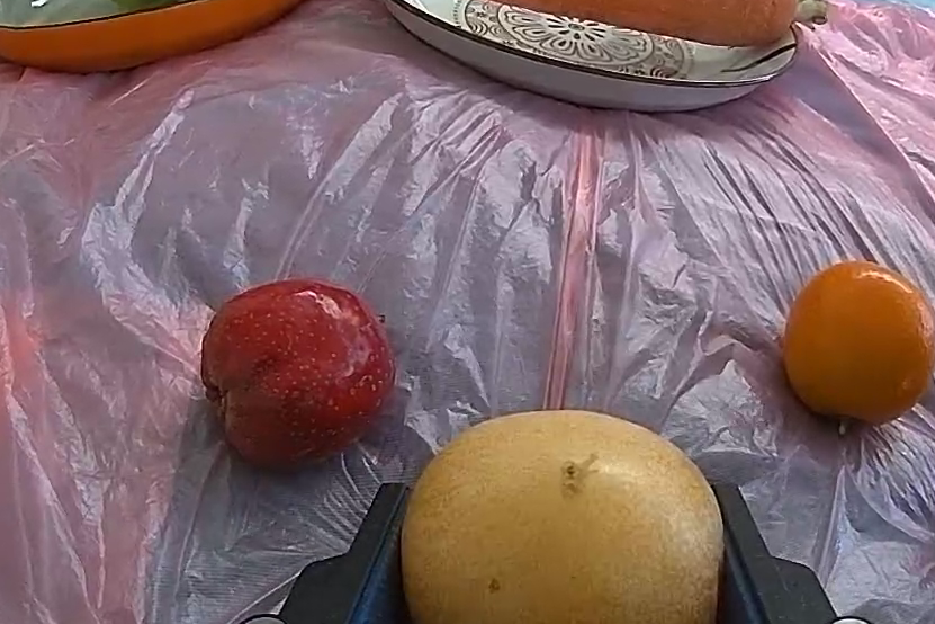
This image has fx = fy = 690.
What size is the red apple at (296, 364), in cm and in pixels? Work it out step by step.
Real size ≈ 3.2 cm
Edges: (272, 282), (325, 458)
Size in pixels = √((325 − 272)² + (458 − 282)²) = 184 px
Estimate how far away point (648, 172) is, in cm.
19.8
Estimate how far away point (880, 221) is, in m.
0.20
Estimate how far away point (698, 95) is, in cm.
23.0
